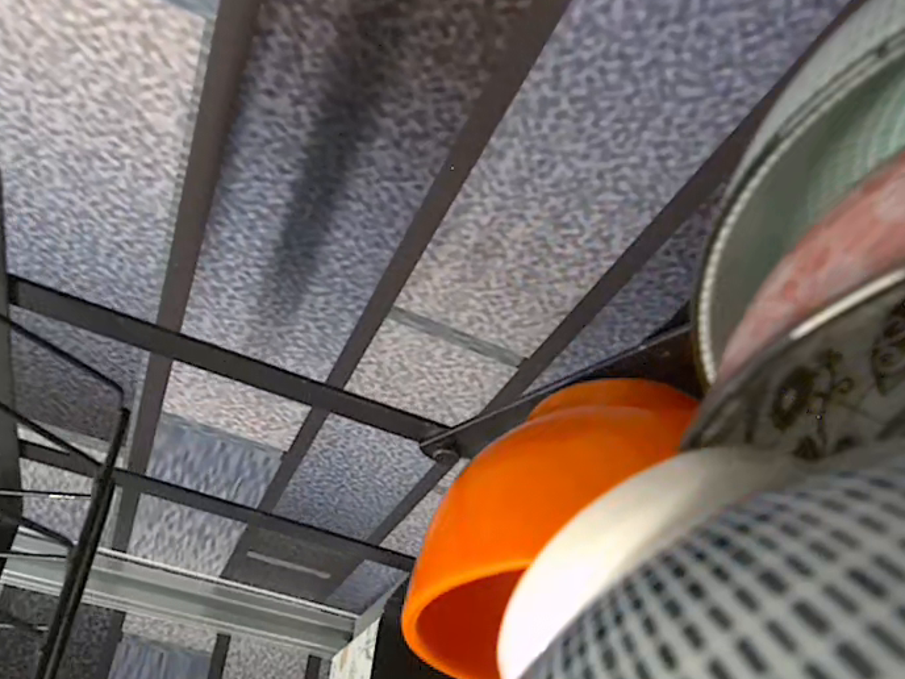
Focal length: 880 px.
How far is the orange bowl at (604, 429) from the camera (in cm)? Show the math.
Physical size: about 8.7 cm
Opposite edges: (423, 658), (630, 379)
Size in the image = sqrt((630 - 423)^2 + (658 - 379)^2) = 347 px
Distance = focal length * physical size / size in the image = 880 * 8.7 / 347 = 22.1 cm
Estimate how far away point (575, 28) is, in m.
0.291
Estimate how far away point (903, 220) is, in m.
0.094
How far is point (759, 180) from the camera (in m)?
0.123
